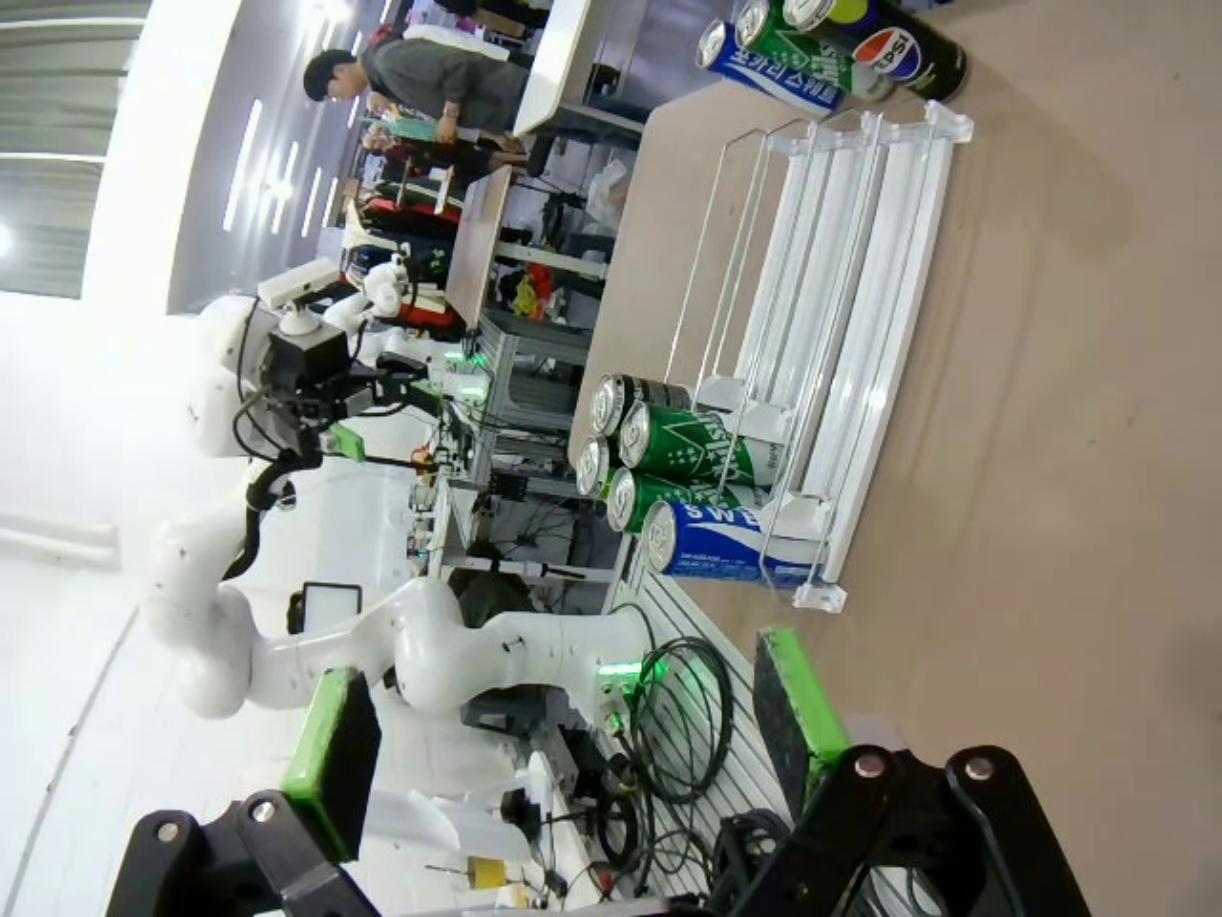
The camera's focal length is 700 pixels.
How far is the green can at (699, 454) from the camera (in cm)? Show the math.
Real span ≈ 5.5 cm
Endpoints: (695, 481), (706, 413)
Apparent span = √((706 − 695)² + (481 − 413)²) = 69 px
Distance from the camera = focal length × real span ÷ apparent span = 700 × 5.5 ÷ 69 = 55.8 cm
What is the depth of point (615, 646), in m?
1.05
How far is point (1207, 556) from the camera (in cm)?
24.3
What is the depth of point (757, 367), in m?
0.63
